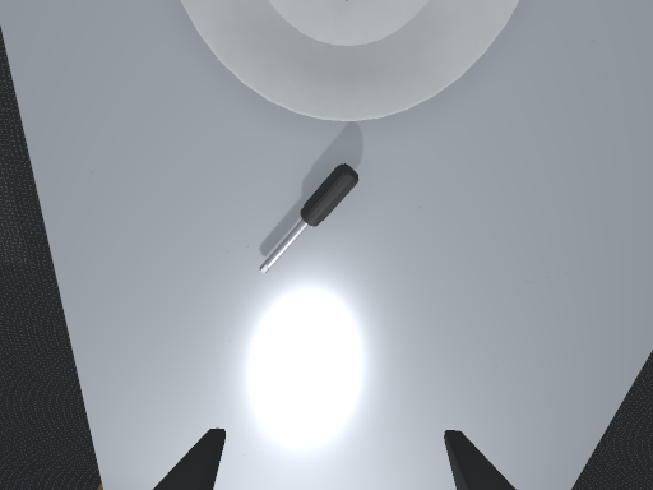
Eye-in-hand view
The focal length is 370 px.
Between point (149, 112) and the screwdriver seen at (318, 208), what's the distance?
A: 314 millimeters
B: 172 millimeters
C: 94 millimeters
Answer: B
Which one's nearer, the screwdriver seen at (318, 208) or point (111, 460)?
A: point (111, 460)
B: the screwdriver seen at (318, 208)
Answer: B
Report the point-to-point distance between point (103, 135) and point (36, 163).
A: 54 millimeters
B: 76 millimeters
C: 107 millimeters
D: 150 millimeters
Answer: B
Which sits in front relative to the camera, point (149, 112) or point (308, 383)?
A: point (308, 383)
B: point (149, 112)
Answer: B
how far between point (308, 383) and point (420, 100)
A: 179 millimeters
B: 341 millimeters
Answer: B
Between point (254, 299) and point (103, 135), which is further from where the shot was taken?
A: point (103, 135)
B: point (254, 299)
Answer: B
